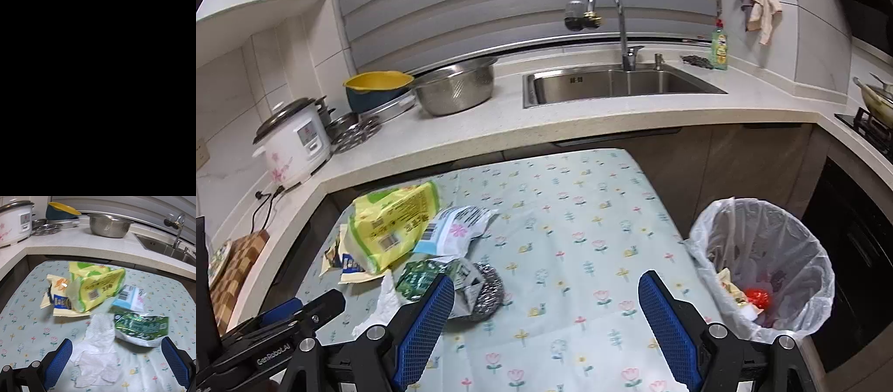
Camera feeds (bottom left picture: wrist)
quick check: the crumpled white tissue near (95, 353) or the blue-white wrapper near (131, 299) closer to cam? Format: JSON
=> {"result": "crumpled white tissue"}
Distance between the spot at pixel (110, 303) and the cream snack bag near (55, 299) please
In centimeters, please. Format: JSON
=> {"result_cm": 14.9}
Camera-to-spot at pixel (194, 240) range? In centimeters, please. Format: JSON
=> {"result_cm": 87.2}
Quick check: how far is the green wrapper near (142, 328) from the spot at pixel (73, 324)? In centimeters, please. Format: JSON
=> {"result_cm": 15.6}
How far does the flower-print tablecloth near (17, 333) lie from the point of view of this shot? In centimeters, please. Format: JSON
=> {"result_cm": 23.2}
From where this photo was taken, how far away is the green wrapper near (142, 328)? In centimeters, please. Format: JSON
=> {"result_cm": 22.4}
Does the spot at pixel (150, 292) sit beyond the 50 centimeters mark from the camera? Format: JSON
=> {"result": false}
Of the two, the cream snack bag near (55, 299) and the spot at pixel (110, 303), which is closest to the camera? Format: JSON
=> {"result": "cream snack bag near (55, 299)"}
